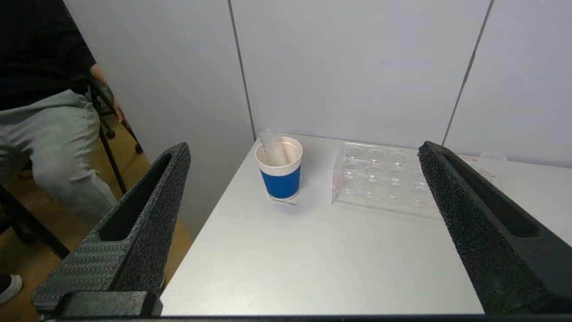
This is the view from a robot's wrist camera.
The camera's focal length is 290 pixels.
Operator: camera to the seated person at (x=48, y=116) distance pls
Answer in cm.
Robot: 110.9 cm
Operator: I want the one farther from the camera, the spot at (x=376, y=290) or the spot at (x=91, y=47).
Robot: the spot at (x=91, y=47)
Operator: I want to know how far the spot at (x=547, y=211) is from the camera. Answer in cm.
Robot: 47.6 cm
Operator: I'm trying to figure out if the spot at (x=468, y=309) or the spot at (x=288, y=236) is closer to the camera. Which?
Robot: the spot at (x=468, y=309)
